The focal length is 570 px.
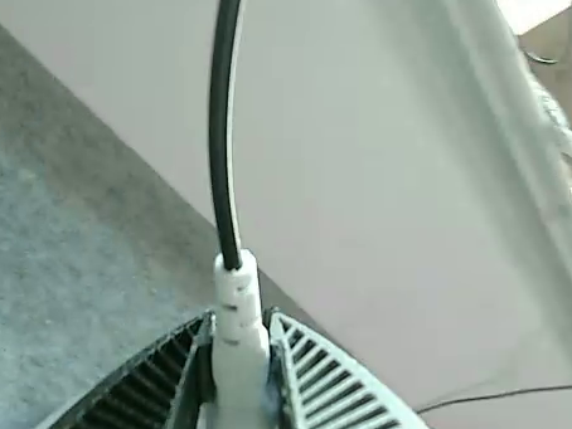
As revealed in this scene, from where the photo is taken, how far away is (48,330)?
0.902 ft

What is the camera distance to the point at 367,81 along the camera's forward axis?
0.424m

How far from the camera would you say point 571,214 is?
487mm

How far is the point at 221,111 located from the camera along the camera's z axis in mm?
104

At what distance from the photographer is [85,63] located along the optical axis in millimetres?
407

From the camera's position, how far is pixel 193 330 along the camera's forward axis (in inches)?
4.94

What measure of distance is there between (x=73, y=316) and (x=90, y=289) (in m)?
0.028

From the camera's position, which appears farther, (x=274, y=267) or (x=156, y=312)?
(x=274, y=267)

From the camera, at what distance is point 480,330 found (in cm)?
59.5

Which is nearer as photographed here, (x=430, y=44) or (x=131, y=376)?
(x=131, y=376)

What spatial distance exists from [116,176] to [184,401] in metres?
0.350

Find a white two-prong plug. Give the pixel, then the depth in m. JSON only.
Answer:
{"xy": [236, 380], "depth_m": 0.116}

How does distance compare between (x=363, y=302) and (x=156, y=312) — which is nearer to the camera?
(x=156, y=312)

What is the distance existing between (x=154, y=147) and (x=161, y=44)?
8.2 centimetres

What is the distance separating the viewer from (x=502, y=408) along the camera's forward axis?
2.220 ft

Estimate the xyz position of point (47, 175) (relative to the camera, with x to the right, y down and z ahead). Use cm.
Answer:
(-14.9, -2.4, 35.0)

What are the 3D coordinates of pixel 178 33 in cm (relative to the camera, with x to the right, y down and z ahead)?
(-7.5, -12.5, 39.9)

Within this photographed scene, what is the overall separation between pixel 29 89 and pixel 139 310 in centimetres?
17.1
